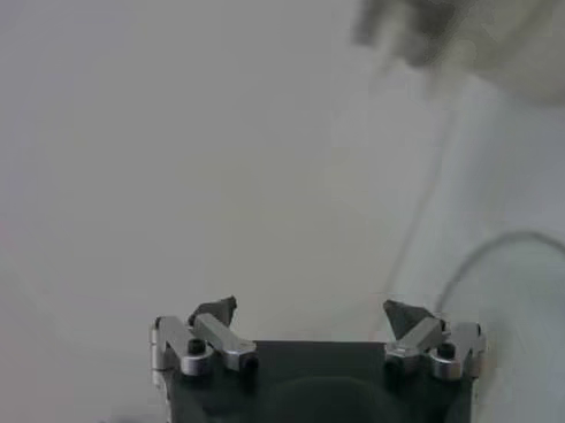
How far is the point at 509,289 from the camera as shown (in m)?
0.368

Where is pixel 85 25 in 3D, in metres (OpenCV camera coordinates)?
(-0.363, -0.343, 0.708)

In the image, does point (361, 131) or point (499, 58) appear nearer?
point (499, 58)

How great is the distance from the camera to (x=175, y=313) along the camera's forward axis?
74.0cm

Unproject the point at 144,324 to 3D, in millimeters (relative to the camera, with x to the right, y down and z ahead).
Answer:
(-269, 221, 746)

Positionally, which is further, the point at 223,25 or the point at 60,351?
the point at 60,351

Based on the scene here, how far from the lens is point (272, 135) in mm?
708

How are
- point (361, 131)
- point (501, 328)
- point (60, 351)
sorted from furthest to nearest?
point (60, 351)
point (361, 131)
point (501, 328)

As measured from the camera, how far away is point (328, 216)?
710 millimetres

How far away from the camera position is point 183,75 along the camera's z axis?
28.04 inches

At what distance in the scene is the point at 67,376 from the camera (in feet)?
2.509

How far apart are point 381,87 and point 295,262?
363mm

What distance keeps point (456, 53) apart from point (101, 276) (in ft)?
2.329

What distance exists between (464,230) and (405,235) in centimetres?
21.1

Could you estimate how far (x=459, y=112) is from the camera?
0.634 metres

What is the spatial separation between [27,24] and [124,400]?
749 mm

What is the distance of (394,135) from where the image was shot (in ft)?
2.278

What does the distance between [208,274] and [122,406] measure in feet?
1.061

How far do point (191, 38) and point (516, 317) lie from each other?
67.7 cm

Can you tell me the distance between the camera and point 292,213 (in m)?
0.714

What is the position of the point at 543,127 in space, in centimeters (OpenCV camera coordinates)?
(27.5, -8.9, 38.5)

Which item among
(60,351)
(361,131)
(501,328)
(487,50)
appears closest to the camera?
(487,50)

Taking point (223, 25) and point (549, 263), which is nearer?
point (549, 263)
